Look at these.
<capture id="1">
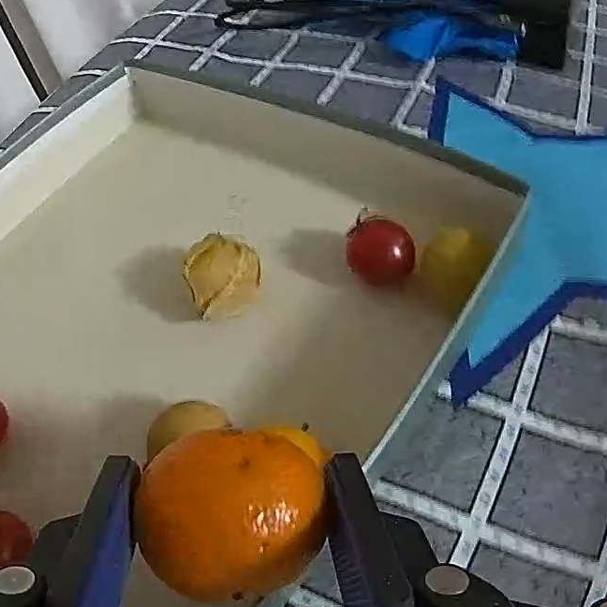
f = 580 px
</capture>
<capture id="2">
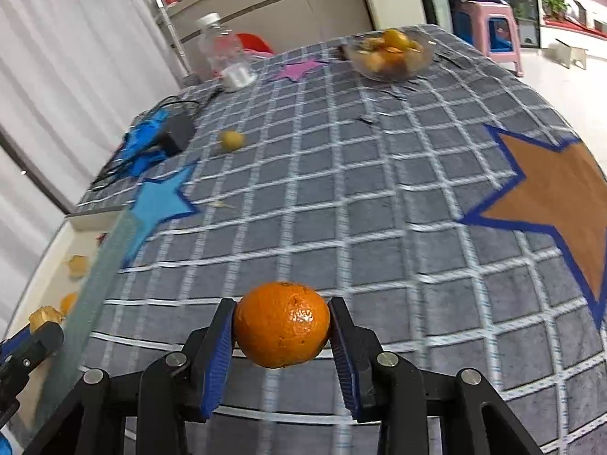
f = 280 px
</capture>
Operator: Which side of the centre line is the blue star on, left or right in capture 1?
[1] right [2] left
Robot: [1]
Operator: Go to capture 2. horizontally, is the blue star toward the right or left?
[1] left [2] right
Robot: [1]
